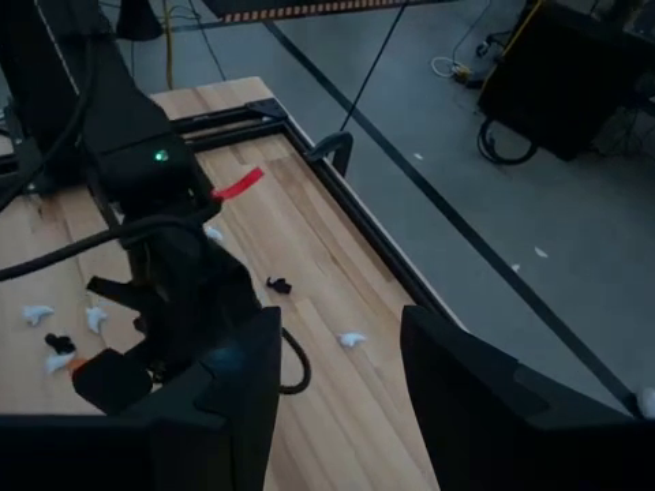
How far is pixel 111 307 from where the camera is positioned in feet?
1.749

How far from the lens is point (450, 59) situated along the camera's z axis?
3.024 meters

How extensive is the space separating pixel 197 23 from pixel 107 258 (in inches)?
104.32

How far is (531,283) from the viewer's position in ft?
6.182

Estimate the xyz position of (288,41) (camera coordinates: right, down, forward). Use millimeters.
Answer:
(-252, -1304, 2824)

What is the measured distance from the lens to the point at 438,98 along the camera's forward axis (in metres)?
2.682

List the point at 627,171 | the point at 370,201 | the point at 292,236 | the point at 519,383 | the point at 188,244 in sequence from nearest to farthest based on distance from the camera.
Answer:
the point at 519,383 < the point at 188,244 < the point at 292,236 < the point at 370,201 < the point at 627,171

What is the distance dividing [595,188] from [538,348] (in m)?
1.156

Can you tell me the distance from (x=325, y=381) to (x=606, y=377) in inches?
60.64

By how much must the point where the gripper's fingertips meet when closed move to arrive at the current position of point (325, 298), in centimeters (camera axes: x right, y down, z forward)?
(-0.7, 5.2, 49.6)

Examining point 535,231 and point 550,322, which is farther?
point 535,231

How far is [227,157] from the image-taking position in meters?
0.746

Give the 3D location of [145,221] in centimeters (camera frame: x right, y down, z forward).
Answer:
(-12.6, -1.7, 29.8)

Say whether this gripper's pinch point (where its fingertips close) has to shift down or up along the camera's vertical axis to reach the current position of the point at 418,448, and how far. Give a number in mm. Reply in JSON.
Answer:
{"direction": "down", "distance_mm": 208}

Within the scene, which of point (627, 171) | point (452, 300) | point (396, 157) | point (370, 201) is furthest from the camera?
point (627, 171)

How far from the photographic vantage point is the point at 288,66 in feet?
8.627

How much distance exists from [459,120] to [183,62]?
159.7 cm

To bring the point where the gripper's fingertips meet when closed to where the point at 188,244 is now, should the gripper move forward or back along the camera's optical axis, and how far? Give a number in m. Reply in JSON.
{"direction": "forward", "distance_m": 0.185}

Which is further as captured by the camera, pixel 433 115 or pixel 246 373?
pixel 433 115

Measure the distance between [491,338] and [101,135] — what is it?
1618mm

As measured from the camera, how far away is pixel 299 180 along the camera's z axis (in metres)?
0.742

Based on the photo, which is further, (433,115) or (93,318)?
(433,115)

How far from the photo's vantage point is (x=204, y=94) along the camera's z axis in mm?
841

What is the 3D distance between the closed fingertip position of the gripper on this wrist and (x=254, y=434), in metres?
0.042

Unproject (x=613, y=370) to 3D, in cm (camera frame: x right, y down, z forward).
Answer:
(104.2, 45.7, 168.4)

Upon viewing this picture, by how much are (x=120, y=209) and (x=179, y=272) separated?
0.241ft

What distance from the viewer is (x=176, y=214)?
0.321m
